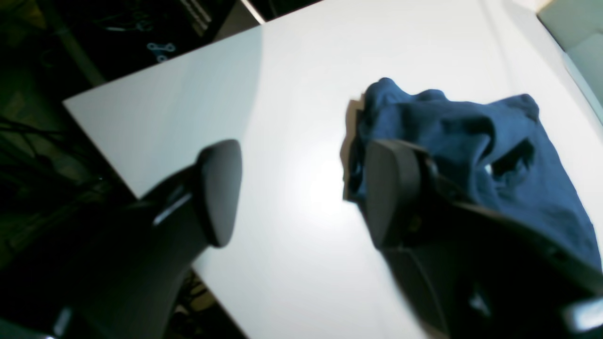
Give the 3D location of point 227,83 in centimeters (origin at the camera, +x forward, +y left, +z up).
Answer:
(27.6, 8.6, 9.6)

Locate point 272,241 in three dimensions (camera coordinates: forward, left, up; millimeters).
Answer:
(229, 31, -62)

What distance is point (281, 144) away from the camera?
268 mm

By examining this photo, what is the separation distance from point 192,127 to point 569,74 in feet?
2.40

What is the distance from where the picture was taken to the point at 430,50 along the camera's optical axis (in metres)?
0.41

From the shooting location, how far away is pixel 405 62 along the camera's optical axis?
381mm

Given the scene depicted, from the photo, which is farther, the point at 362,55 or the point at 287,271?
the point at 362,55

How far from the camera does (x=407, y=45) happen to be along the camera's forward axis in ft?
1.30

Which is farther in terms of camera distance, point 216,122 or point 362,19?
point 362,19

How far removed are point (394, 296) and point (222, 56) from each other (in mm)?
310

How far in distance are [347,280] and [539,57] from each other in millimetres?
607

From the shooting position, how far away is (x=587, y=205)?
0.39 m

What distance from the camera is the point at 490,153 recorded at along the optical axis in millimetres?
263

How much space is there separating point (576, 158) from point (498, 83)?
18.3 centimetres

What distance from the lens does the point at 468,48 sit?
0.44 metres

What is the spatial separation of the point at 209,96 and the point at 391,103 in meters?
0.20

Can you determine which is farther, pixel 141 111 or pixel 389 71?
pixel 389 71

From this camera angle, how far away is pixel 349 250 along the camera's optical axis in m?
0.25

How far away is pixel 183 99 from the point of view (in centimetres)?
25.3

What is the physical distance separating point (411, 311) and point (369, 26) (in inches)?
15.13

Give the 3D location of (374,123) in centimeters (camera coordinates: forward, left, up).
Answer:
(28.3, -7.5, 5.4)
